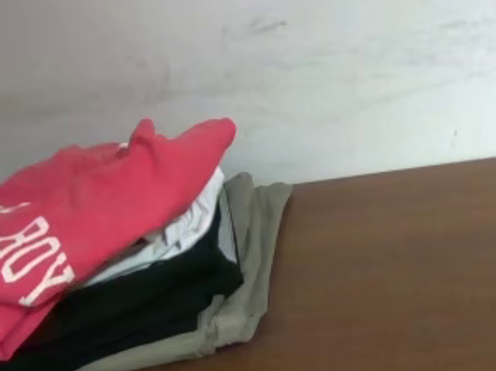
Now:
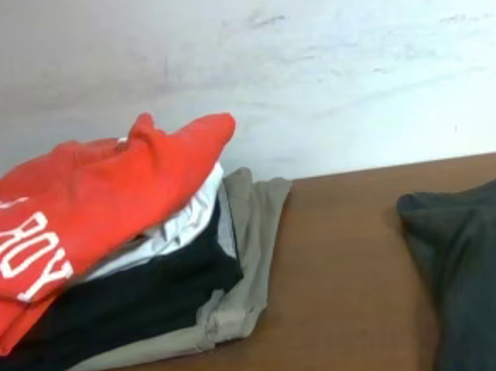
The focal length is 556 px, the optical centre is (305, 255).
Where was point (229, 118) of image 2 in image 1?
[229, 123]
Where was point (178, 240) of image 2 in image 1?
[178, 245]
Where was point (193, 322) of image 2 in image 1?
[194, 327]
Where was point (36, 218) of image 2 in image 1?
[38, 223]
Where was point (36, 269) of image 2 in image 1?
[37, 274]
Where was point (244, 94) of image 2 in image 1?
[246, 99]
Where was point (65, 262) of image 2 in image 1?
[66, 267]
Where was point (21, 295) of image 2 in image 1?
[22, 299]
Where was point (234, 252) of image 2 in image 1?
[234, 257]
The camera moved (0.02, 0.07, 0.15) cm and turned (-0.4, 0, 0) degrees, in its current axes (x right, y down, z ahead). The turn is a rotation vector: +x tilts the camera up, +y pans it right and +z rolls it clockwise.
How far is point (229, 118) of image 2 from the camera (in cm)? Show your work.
Match in image 1: (229, 123)
Lens distortion: small
With the camera's turn undone = (229, 123) rotated by (0.4, 0, 0) degrees = (229, 119)
Disparity in y = 119 - 118 = 1 px, too small to triangulate
Estimated depth ~ 42.6 cm
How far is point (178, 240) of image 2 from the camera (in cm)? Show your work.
Match in image 1: (178, 245)
Lens distortion: small
With the camera's turn undone = (178, 245) rotated by (0.4, 0, 0) degrees = (178, 241)
Disparity in y = 241 - 240 = 1 px, too small to triangulate
Estimated depth ~ 40.7 cm
